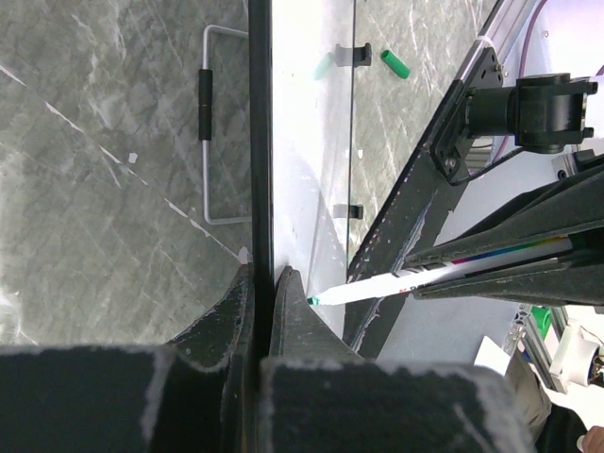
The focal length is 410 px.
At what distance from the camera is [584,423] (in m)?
1.110

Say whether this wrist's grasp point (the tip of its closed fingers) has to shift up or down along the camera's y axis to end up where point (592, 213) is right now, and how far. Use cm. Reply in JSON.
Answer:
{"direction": "up", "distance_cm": 2.3}

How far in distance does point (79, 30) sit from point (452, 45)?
0.453 meters

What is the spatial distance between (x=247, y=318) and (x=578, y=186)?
5.41 inches

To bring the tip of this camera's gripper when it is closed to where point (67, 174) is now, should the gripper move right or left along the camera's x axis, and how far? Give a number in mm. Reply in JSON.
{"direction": "left", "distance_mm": 141}

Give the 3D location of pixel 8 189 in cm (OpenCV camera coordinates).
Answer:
(-17.7, -2.2, 23.8)

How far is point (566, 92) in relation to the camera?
1.486 ft

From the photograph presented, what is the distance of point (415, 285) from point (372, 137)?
29.4 centimetres

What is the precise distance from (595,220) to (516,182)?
2.111 feet

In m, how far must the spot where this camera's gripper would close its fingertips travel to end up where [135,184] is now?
0.183

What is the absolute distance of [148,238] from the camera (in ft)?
0.986

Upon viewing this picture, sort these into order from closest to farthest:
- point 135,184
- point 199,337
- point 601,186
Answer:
1. point 199,337
2. point 601,186
3. point 135,184

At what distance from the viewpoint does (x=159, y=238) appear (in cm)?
30.6

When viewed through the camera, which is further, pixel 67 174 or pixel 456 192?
pixel 456 192

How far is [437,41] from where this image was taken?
0.509m

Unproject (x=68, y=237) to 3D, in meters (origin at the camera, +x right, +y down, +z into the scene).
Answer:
(-0.155, 0.007, 0.264)

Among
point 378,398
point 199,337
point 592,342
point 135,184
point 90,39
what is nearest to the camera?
point 378,398

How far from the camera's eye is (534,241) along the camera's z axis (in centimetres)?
16.7

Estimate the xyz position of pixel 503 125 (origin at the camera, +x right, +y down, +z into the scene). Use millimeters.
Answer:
(256, -128, 524)

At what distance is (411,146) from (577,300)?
0.372 metres

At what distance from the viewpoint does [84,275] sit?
0.898 feet

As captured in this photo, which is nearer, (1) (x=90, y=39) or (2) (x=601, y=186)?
(2) (x=601, y=186)

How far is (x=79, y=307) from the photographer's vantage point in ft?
0.902

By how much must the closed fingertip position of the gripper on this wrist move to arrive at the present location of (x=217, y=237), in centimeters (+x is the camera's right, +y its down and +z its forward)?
(-6.0, -0.9, 19.2)

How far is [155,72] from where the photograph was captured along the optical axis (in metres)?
0.285

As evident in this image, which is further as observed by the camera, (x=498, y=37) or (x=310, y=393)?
(x=498, y=37)

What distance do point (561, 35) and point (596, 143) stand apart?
387 millimetres
